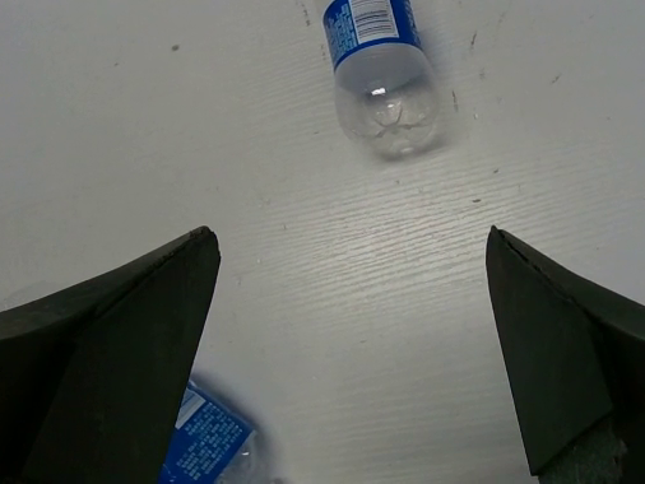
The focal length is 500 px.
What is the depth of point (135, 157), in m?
0.379
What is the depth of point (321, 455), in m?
0.293
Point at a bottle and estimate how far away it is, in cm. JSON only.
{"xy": [385, 88], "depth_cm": 31.0}
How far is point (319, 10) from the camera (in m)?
0.369
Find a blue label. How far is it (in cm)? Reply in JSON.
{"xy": [370, 15], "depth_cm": 29.2}
